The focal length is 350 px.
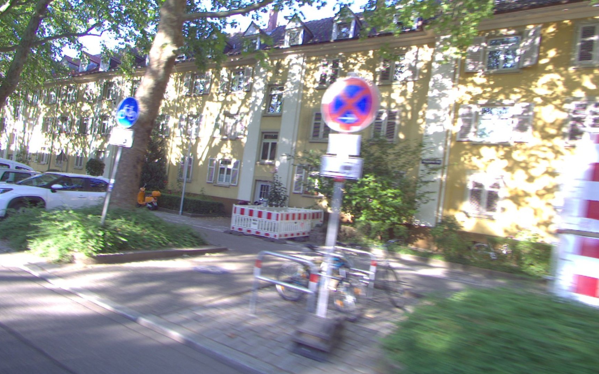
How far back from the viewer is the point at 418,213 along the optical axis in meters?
15.8

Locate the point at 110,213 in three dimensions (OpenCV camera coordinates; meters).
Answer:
(-4.26, 0.57, 7.62)

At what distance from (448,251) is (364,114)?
984 cm

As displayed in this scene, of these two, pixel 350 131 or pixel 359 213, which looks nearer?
pixel 350 131

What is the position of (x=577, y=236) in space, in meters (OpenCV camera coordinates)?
(3.08, 0.54, 3.96)

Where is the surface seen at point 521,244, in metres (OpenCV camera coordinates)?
(6.91, 1.72, 11.01)

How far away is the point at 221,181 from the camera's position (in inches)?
892

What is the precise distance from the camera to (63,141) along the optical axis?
32.2 meters

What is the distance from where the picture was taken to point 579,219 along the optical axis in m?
4.00

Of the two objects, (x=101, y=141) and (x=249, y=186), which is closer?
(x=249, y=186)

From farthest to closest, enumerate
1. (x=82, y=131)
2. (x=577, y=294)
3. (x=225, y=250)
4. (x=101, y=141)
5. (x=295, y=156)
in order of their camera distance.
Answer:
1. (x=82, y=131)
2. (x=101, y=141)
3. (x=295, y=156)
4. (x=225, y=250)
5. (x=577, y=294)

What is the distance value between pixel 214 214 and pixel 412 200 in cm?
1071

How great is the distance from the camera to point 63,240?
596 cm

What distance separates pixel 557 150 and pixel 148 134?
1457cm

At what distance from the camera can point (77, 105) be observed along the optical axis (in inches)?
1247

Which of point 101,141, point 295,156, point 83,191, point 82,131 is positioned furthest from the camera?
point 82,131

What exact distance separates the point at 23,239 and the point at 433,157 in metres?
14.8

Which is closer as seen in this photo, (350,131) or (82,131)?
(350,131)

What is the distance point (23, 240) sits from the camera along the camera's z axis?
639 cm

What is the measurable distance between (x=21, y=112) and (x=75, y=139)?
11.6 meters

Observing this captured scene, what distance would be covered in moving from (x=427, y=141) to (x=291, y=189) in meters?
7.62

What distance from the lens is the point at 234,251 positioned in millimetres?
9090

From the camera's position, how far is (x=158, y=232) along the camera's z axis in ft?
26.0
